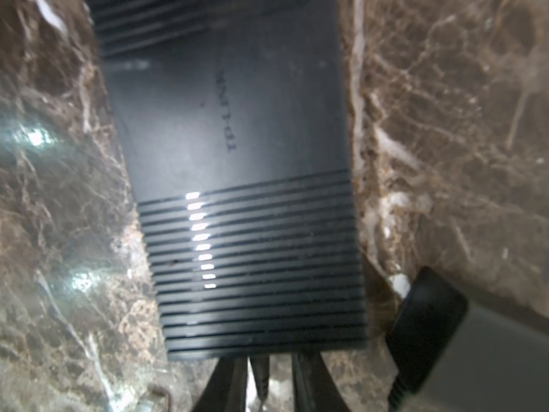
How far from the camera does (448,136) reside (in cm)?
8.2

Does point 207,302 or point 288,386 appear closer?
point 207,302

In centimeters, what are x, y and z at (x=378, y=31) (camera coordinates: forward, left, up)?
(7.8, -3.5, 5.6)

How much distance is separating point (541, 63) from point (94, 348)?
212 mm

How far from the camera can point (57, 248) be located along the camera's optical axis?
0.106 meters

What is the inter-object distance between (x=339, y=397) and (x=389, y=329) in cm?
4.7

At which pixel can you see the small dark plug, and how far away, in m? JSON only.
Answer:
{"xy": [260, 374], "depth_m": 0.084}

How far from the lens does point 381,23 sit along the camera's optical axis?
78 mm

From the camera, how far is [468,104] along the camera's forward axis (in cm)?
8.0

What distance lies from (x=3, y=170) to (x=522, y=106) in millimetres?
208

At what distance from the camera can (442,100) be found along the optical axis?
0.080 meters

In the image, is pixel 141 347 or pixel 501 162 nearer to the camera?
pixel 501 162

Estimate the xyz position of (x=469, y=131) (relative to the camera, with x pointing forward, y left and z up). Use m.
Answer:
(0.081, -0.068, 0.024)

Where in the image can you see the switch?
[237,179]

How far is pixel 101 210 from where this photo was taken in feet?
0.329

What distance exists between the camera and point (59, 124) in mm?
95

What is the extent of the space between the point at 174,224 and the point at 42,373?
13.3 centimetres

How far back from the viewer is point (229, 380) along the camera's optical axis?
6.5 centimetres

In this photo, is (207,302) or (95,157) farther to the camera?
(95,157)
